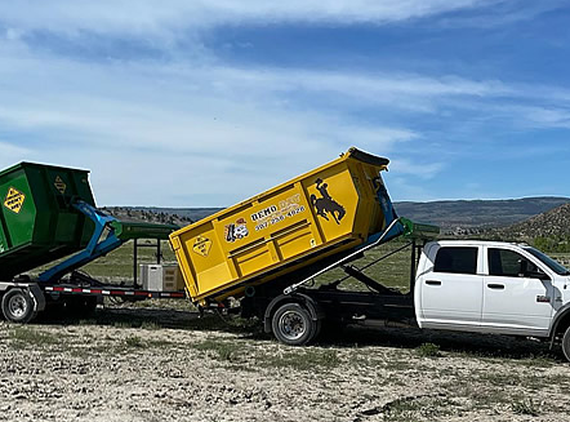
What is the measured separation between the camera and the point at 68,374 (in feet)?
34.6

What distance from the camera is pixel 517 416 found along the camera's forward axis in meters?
8.62

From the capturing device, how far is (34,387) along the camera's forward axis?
9630 millimetres

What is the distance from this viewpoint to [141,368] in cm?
1116

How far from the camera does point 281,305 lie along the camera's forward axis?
13715 mm

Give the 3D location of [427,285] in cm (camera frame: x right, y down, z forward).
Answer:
(224, 118, 1264)

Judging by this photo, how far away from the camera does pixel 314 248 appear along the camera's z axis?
1308cm

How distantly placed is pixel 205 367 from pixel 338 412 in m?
3.17

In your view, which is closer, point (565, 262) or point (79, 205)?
point (79, 205)

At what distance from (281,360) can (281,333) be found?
1.71m

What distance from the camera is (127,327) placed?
1576 cm

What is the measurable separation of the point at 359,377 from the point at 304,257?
2993 mm

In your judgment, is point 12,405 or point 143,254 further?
point 143,254

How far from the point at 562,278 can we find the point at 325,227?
368cm

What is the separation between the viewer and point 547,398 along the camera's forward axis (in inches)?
379

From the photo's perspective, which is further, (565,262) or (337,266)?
(565,262)

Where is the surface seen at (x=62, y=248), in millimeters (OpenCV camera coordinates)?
(-4683, 788, 16785)

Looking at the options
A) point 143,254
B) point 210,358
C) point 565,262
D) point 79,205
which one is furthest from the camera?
point 143,254

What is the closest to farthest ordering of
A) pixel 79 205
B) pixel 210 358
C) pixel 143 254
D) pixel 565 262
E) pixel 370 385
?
1. pixel 370 385
2. pixel 210 358
3. pixel 79 205
4. pixel 565 262
5. pixel 143 254

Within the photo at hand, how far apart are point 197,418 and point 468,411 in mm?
2991

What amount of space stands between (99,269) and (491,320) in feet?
71.9

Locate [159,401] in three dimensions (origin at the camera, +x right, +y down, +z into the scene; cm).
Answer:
(-142, 216, 901)

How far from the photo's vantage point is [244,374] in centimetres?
1081
